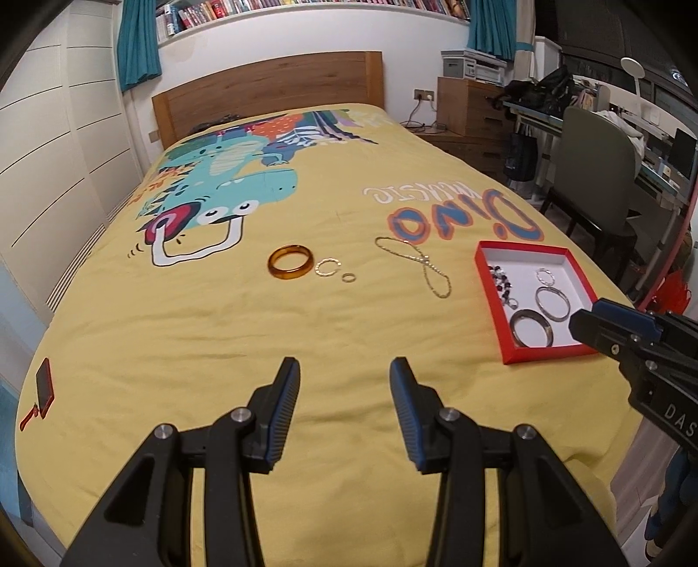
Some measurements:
Question: What depth would a depth sensor at the camera report for the white floor at (525, 285) in inches? No need to be exact.
Answer: Depth: 15 in.

Question: Where along the depth axis is the wooden headboard at (270, 100), counting from the camera in inches? No need to be exact.
Answer: The wooden headboard at (270, 100) sits about 54 in away.

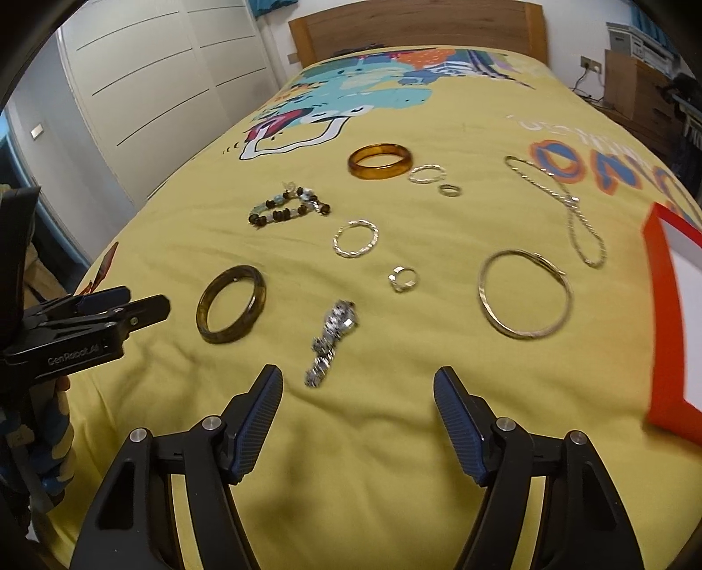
Question: What depth would a depth sensor at the camera report for the watch at (332, 336) in inches? No need to be exact.
Answer: Depth: 7 in.

Question: Where along the depth axis is point (453, 514), counting from the camera in inches? No need to be exact.
Answer: Point (453, 514) sits about 4 in away.

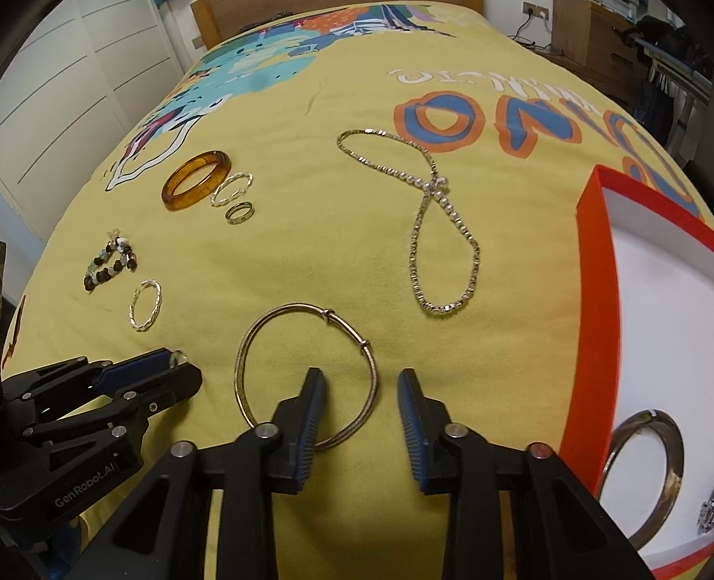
Question: What depth would a depth sensor at the camera report for point (411, 499) in inches? No need to be exact.
Answer: Depth: 3 in.

Question: Where along the depth axis is point (465, 258), counting from the camera in inches? No need to be exact.
Answer: Point (465, 258) sits about 5 in away.

